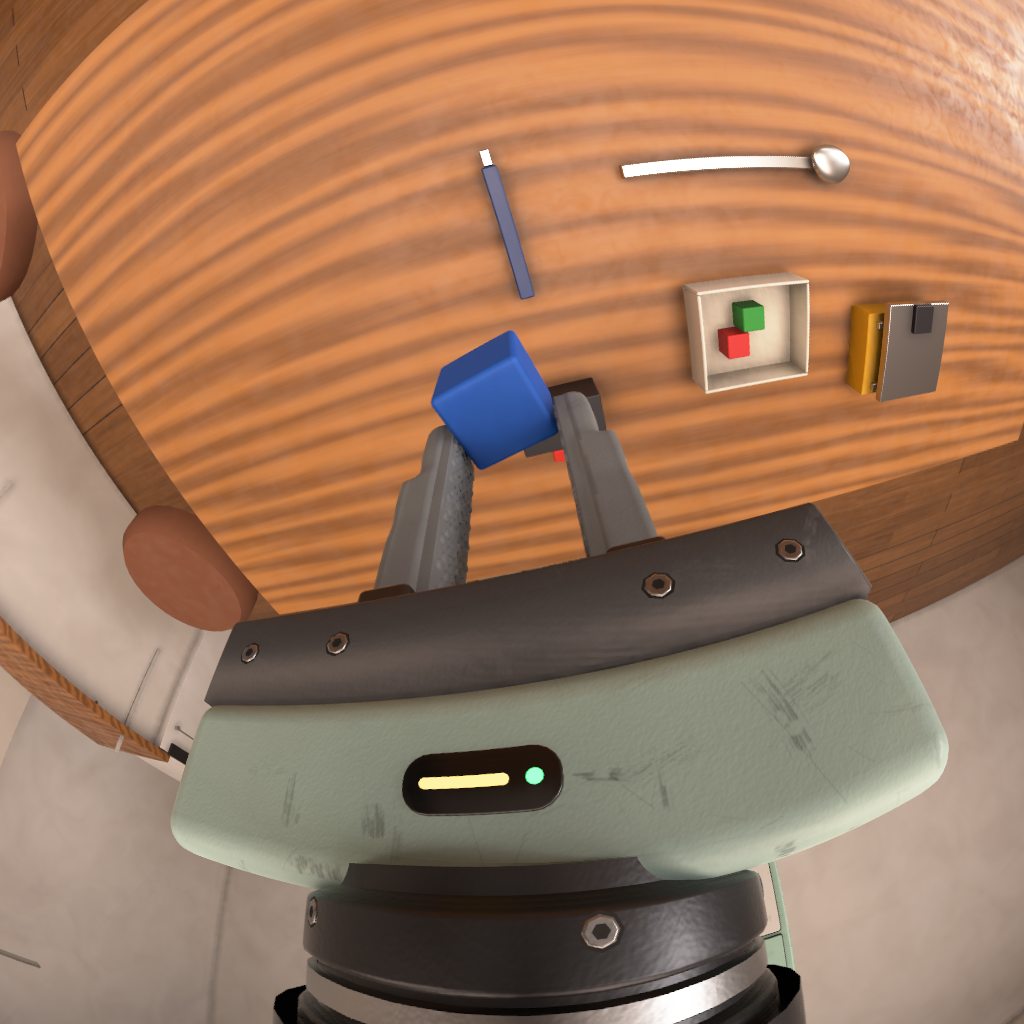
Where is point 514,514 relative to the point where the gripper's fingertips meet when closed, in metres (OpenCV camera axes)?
(0.004, 0.030, 0.496)

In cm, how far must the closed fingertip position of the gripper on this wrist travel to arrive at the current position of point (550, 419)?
2.0

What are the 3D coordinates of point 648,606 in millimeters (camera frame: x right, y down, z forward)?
(18, 13, 57)

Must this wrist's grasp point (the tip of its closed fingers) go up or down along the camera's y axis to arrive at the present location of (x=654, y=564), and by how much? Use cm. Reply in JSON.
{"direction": "down", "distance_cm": 3.4}

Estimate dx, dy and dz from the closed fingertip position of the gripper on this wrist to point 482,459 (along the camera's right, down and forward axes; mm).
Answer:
(-9, 10, -8)

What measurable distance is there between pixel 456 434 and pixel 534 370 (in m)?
0.035

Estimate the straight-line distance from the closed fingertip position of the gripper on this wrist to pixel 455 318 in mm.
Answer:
373

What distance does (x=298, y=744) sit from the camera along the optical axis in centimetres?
5.2

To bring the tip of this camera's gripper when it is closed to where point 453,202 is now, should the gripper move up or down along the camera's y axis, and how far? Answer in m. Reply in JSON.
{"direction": "up", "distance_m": 0.292}

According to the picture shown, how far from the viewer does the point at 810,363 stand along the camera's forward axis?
0.490 m

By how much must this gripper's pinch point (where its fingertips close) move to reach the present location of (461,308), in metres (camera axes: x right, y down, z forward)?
(-0.056, -0.199, 0.308)

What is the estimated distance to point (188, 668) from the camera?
1.661m

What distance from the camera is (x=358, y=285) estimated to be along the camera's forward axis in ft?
1.423

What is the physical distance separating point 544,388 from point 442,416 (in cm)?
3.8

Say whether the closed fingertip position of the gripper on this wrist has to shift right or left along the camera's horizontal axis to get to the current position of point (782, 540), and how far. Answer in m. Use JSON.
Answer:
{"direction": "right", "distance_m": 0.040}

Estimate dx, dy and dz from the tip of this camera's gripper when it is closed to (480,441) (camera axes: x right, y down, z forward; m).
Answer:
(-0.010, 0.005, -0.012)

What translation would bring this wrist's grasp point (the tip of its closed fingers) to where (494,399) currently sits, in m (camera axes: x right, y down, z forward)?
(-0.005, -0.007, -0.021)

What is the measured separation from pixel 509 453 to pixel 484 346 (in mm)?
38

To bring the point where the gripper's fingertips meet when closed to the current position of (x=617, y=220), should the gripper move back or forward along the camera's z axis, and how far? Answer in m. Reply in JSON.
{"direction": "forward", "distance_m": 0.244}

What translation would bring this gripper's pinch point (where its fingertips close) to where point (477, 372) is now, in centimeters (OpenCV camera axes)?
(-1.0, -1.4, -2.5)
